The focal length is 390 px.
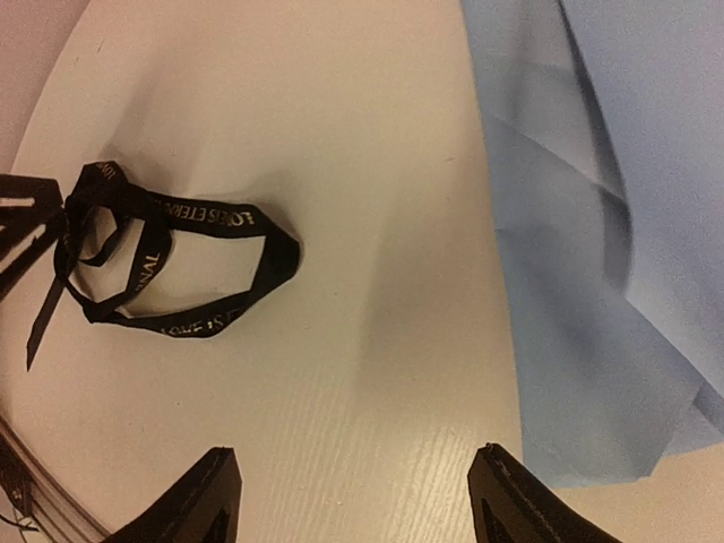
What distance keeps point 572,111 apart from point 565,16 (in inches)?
2.30

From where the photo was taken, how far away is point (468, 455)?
191 mm

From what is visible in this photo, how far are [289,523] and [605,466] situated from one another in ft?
0.627

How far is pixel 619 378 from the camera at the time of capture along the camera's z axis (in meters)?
0.150

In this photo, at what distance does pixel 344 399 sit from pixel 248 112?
0.215m

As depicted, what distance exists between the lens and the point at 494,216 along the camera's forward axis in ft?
0.646

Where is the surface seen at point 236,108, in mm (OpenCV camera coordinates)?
(-91, -127, 276)

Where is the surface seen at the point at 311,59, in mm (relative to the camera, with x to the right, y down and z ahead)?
(-31, -159, 261)

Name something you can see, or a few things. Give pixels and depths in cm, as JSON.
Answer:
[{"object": "paper", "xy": [588, 226], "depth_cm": 17.1}]

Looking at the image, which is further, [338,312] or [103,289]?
[103,289]

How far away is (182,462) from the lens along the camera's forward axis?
0.811ft

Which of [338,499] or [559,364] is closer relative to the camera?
[559,364]

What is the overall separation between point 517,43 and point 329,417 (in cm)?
24.4

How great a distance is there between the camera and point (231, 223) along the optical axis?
0.252 m

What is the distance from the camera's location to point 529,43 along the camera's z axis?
179 mm

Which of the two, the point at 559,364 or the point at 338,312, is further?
the point at 338,312

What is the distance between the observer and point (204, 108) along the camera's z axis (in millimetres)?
288

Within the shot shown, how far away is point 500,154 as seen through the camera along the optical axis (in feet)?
0.639
